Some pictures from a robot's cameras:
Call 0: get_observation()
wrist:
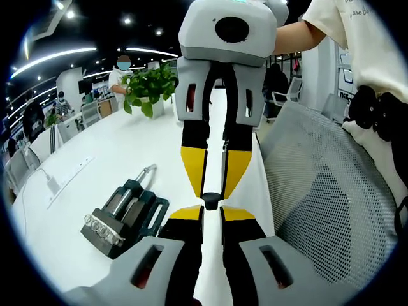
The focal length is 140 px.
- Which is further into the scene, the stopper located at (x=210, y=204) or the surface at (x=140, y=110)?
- The surface at (x=140, y=110).
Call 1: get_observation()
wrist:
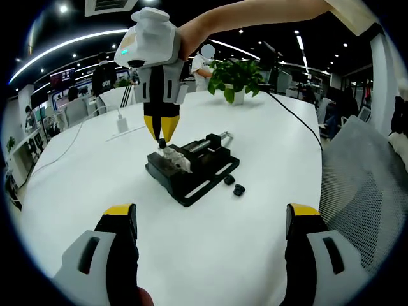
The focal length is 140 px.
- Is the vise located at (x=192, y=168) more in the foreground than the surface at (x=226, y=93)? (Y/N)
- Y.
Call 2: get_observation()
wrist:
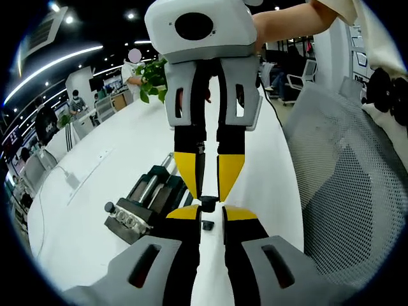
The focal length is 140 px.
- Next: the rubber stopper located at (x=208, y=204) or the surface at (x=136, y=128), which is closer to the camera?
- The rubber stopper located at (x=208, y=204).
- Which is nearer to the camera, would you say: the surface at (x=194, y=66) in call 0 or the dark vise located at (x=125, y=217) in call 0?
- The surface at (x=194, y=66) in call 0.
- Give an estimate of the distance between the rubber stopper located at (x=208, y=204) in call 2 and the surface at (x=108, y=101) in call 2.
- 3470mm.
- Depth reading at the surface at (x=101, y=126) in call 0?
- 721mm.
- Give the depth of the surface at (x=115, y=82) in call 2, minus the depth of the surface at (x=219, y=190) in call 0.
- 3776mm.
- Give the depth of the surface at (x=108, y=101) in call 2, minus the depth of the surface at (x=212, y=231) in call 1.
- 2232mm.
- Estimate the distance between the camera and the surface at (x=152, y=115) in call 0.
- 656mm.
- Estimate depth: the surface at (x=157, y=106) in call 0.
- 671mm.
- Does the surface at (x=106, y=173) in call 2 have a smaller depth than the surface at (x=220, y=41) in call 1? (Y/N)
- Y.
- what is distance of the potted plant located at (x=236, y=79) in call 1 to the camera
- 668mm.
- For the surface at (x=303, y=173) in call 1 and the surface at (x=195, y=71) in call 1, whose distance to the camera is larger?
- The surface at (x=195, y=71) in call 1.
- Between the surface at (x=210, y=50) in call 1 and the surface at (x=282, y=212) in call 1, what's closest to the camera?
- The surface at (x=282, y=212) in call 1.
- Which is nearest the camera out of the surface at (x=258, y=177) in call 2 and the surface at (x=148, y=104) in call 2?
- The surface at (x=258, y=177) in call 2.
